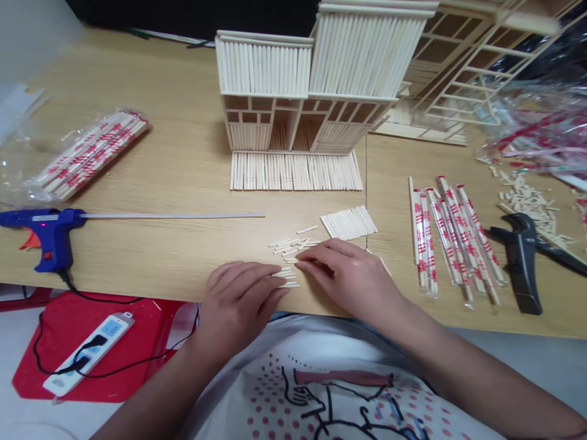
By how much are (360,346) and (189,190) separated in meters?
0.390

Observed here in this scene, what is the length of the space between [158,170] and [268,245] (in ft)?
0.776

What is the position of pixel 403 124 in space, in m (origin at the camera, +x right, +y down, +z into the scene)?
(0.203, -0.238, 0.406)

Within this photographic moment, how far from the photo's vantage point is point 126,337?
397 millimetres

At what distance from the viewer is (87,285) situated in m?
0.207

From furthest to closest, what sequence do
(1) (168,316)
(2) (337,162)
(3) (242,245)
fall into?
(1) (168,316) > (2) (337,162) > (3) (242,245)

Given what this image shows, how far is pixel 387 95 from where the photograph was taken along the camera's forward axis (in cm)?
24.1

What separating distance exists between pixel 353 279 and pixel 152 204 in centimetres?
29.5

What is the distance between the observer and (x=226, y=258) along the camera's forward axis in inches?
10.10

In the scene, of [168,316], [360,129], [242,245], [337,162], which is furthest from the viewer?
[168,316]

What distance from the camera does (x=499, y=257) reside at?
0.358 meters

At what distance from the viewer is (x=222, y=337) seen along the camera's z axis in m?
0.181

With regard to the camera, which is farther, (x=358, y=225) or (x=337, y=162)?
(x=337, y=162)

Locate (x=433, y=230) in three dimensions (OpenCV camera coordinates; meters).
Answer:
(0.216, 0.023, 0.340)

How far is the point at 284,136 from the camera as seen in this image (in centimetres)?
33.8

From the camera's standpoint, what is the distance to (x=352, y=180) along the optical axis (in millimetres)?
336

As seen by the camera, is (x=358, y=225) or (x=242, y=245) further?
(x=358, y=225)

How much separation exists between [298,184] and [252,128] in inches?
4.81

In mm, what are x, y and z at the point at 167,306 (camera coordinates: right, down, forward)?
(-313, 285, 433)

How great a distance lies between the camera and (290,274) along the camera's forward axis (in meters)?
0.263

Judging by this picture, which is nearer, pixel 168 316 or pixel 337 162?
pixel 337 162

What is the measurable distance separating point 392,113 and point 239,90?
329 mm

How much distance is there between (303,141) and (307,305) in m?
0.342
